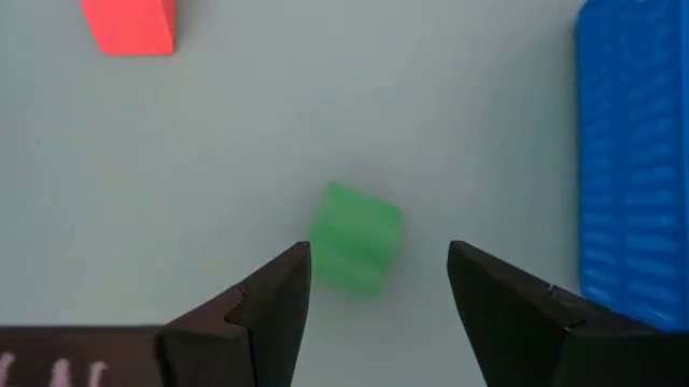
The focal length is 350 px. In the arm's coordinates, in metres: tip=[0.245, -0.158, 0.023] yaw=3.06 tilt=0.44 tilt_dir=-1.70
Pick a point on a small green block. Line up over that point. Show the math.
Small green block: at (355, 239)
Going straight down, the gripper lands at: (370, 246)
Gap right in the image ≈ -0.006 m
Gap up in the image ≈ 0.003 m
Image right, in the arm's axes = (cos(yaw), sin(yaw)) = (cos(3.06), sin(3.06)) = (-0.997, 0.082)
Image up, in the arm's axes = (-sin(yaw), cos(yaw)) = (-0.082, -0.997)
Move = gap right × image right + gap up × image up = -0.006 × (-0.997, 0.082) + 0.003 × (-0.082, -0.997) = (0.006, -0.003) m
Goal = tip + move = (0.245, -0.158) + (0.006, -0.003) = (0.251, -0.161) m
Distance to move = √(0.006² + (-0.003)²) = 0.007 m
Lined up already (within 0.02 m)? 0.007 < 0.02, so yes
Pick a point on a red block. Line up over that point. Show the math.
Red block: at (128, 25)
Going straight down, the gripper lands at: (370, 246)
Gap right in the image ≈ -0.097 m
Gap up in the image ≈ 0.087 m
Image right, in the arm's axes = (cos(yaw), sin(yaw)) = (cos(3.06), sin(3.06)) = (-0.997, 0.082)
Image up, in the arm's axes = (-sin(yaw), cos(yaw)) = (-0.082, -0.997)
Move = gap right × image right + gap up × image up = -0.097 × (-0.997, 0.082) + 0.087 × (-0.082, -0.997) = (0.090, -0.095) m
Goal = tip + move = (0.245, -0.158) + (0.090, -0.095) = (0.335, -0.253) m
Distance to move = √(0.090² + (-0.095)²) = 0.131 m
Lined up already (within 0.02 m)? 0.131 ≥ 0.02, so no
